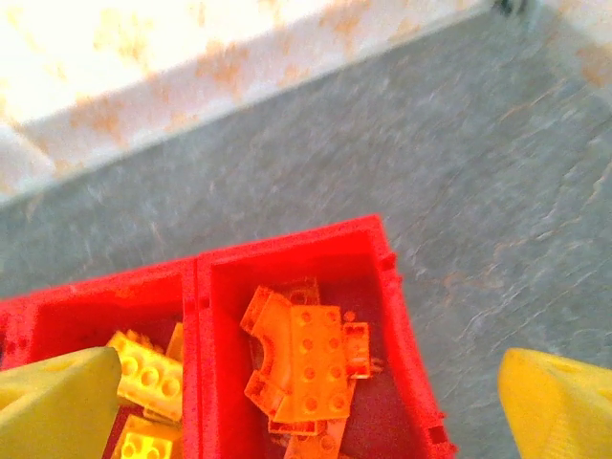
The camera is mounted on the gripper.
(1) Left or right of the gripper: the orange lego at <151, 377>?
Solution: Left
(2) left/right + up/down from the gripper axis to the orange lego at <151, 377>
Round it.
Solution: Left by 11 centimetres / down by 13 centimetres
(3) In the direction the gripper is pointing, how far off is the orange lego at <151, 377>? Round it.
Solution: ~11 centimetres
